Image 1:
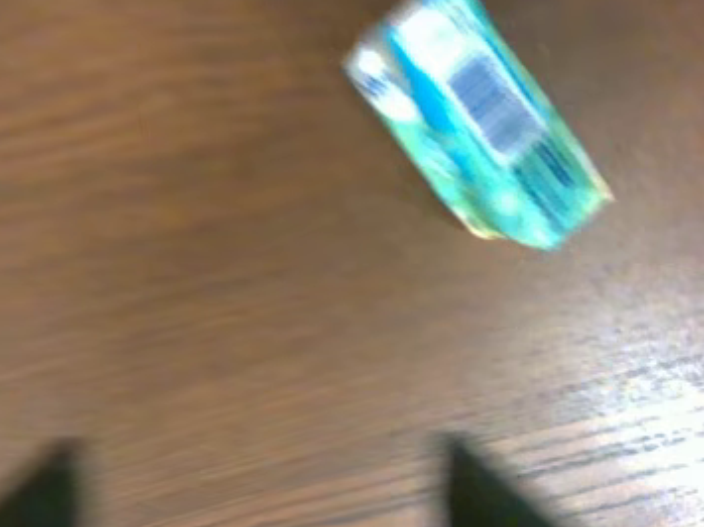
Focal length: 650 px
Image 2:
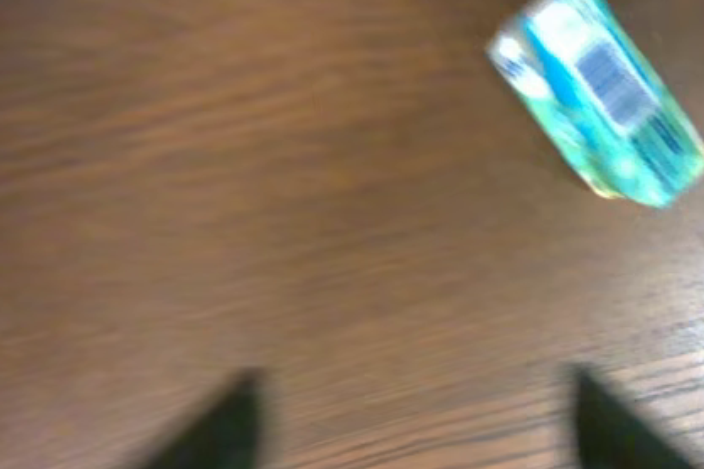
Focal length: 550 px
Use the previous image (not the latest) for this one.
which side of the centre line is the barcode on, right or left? Right
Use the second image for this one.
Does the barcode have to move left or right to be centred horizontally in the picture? Left
